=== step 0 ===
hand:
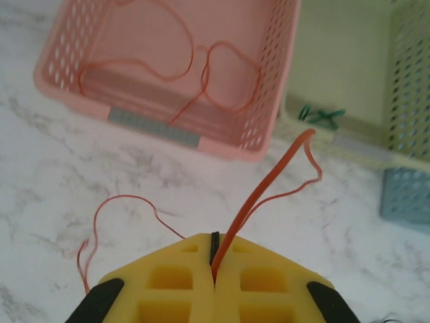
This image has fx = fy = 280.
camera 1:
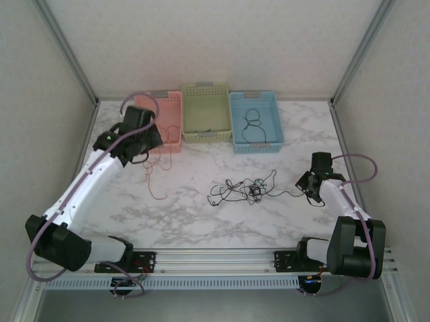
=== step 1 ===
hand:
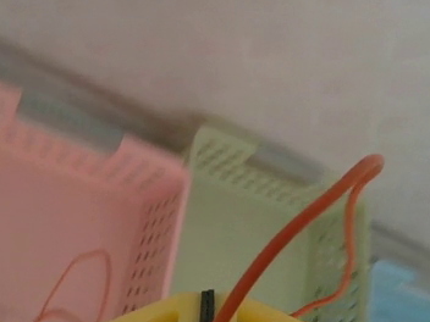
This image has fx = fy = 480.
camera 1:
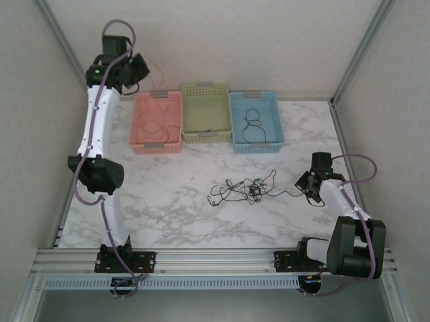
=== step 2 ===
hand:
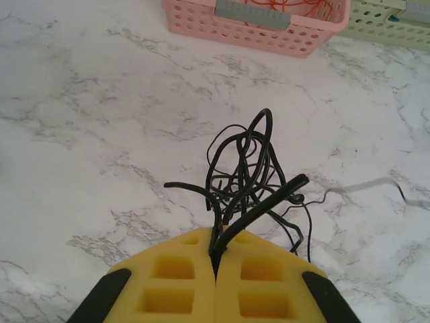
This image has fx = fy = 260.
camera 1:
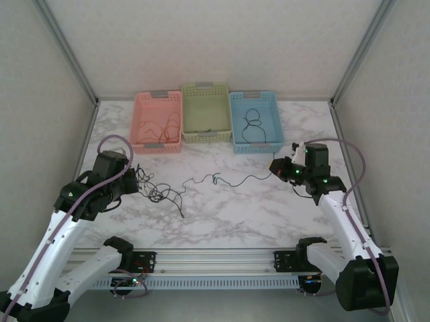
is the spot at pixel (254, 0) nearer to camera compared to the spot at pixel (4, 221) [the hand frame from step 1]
Yes.
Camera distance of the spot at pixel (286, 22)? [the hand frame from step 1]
About 307 millimetres.
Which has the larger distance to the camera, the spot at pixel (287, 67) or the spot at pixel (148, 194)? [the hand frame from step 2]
The spot at pixel (287, 67).
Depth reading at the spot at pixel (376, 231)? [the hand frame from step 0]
About 387 millimetres.
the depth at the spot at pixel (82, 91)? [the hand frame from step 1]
About 423 millimetres.
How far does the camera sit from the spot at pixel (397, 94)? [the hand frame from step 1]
About 346 millimetres.
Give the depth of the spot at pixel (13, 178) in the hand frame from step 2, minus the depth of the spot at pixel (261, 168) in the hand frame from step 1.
-182 millimetres.
